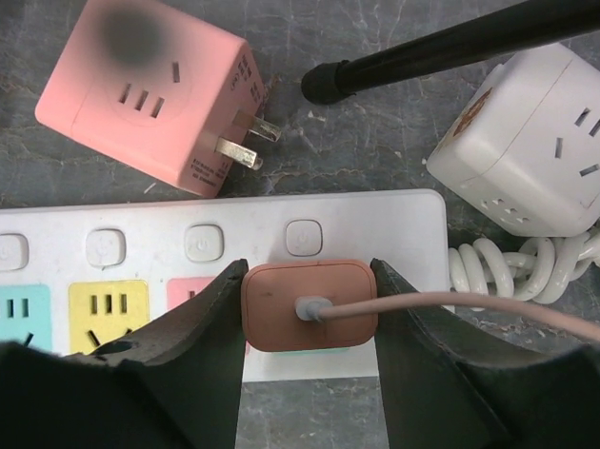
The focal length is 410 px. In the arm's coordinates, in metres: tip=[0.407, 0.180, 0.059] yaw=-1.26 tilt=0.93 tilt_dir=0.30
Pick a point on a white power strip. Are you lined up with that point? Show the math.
White power strip: pixel (370, 221)
Spot straight below the gripper: (312, 269)
Gap right in the picture ≈ 0.025 m
Gap up in the picture ≈ 0.018 m
Picture right, in the arm's axes = (cos(yaw), sin(yaw)) = (cos(-1.26), sin(-1.26)) = (0.306, -0.952)
Picture up, in the arm's axes = (-sin(yaw), cos(yaw)) = (0.952, 0.306)
Move = gap right * picture right + gap up * picture up = 0.025 * (0.306, -0.952) + 0.018 * (0.952, 0.306) = (0.025, -0.018) m
Target = tip + move = (0.407, 0.180) + (0.025, -0.018) = (0.432, 0.162) m
Length of the move = sqrt(0.025^2 + (-0.018)^2) = 0.031 m
Lined up (within 0.02 m)? 0.031 >= 0.02, so no
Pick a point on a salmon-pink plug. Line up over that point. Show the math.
Salmon-pink plug: pixel (309, 316)
Spot straight below the gripper: (312, 269)
Gap right in the picture ≈ -0.001 m
Gap up in the picture ≈ -0.011 m
Picture right, in the arm's axes = (cos(yaw), sin(yaw)) = (cos(-1.26), sin(-1.26)) = (0.306, -0.952)
Picture up, in the arm's axes = (-sin(yaw), cos(yaw)) = (0.952, 0.306)
Move = gap right * picture right + gap up * picture up = -0.001 * (0.306, -0.952) + (-0.011) * (0.952, 0.306) = (-0.011, -0.002) m
Target = tip + move = (0.407, 0.180) + (-0.011, -0.002) = (0.396, 0.178) m
Length of the move = sqrt((-0.011)^2 + (-0.002)^2) = 0.011 m
Already lined up (within 0.02 m)? 0.011 < 0.02, so yes
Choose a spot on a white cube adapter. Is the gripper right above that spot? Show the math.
White cube adapter: pixel (547, 134)
Spot straight below the gripper: (312, 269)
Gap right in the picture ≈ 0.085 m
Gap up in the picture ≈ 0.047 m
Picture right, in the arm's axes = (cos(yaw), sin(yaw)) = (cos(-1.26), sin(-1.26)) = (0.306, -0.952)
Picture up, in the arm's axes = (-sin(yaw), cos(yaw)) = (0.952, 0.306)
Move = gap right * picture right + gap up * picture up = 0.085 * (0.306, -0.952) + 0.047 * (0.952, 0.306) = (0.071, -0.067) m
Target = tip + move = (0.407, 0.180) + (0.071, -0.067) = (0.478, 0.113) m
Length of the move = sqrt(0.071^2 + (-0.067)^2) = 0.098 m
Lined up (within 0.02 m)? 0.098 >= 0.02, so no
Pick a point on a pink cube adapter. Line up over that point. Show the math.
Pink cube adapter: pixel (151, 97)
Spot straight below the gripper: (312, 269)
Gap right in the picture ≈ -0.056 m
Gap up in the picture ≈ 0.061 m
Picture right, in the arm's axes = (cos(yaw), sin(yaw)) = (cos(-1.26), sin(-1.26)) = (0.306, -0.952)
Picture up, in the arm's axes = (-sin(yaw), cos(yaw)) = (0.952, 0.306)
Move = gap right * picture right + gap up * picture up = -0.056 * (0.306, -0.952) + 0.061 * (0.952, 0.306) = (0.041, 0.072) m
Target = tip + move = (0.407, 0.180) + (0.041, 0.072) = (0.448, 0.252) m
Length of the move = sqrt(0.041^2 + 0.072^2) = 0.083 m
Already lined up (within 0.02 m)? 0.083 >= 0.02, so no
